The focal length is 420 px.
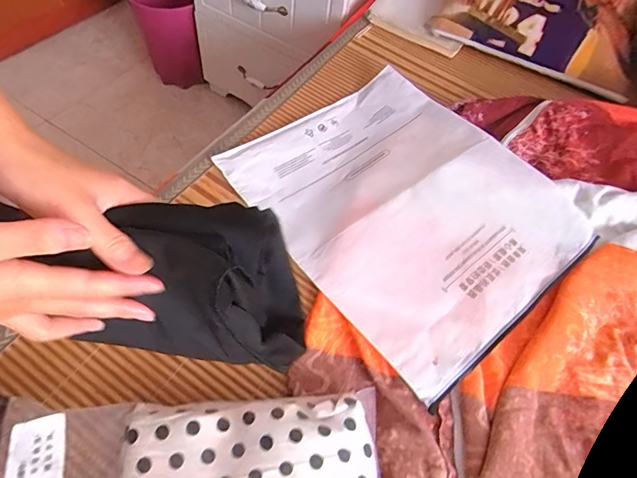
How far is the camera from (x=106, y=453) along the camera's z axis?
39.1 cm

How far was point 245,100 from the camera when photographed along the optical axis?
3.917 feet

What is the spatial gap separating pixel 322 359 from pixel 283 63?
790mm

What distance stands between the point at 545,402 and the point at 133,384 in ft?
1.430

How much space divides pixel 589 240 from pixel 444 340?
25.3cm

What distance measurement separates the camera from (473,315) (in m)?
0.476

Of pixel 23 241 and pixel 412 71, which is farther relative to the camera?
pixel 412 71

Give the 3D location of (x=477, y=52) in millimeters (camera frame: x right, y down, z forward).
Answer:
(299, -349, 789)

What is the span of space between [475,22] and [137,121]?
0.937 metres

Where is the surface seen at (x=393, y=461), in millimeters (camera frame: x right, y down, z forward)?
(71, 212, 401)

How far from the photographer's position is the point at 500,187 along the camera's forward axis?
55.7cm

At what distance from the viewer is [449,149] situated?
602mm

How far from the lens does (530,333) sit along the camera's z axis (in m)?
0.487

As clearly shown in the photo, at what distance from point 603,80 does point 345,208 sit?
1.875 ft

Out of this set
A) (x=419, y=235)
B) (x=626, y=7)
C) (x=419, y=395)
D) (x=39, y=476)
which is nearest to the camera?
(x=39, y=476)

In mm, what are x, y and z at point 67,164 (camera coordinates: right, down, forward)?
(-158, -46, 264)

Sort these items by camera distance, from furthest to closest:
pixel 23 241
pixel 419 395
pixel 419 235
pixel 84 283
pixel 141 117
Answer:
pixel 141 117 > pixel 419 235 > pixel 419 395 > pixel 84 283 > pixel 23 241

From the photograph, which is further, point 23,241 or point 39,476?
point 39,476

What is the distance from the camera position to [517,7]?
743 mm

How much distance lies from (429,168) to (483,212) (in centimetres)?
9.8

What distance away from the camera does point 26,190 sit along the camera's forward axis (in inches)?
9.82

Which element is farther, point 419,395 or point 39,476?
point 419,395

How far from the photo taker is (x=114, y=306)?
0.285 metres
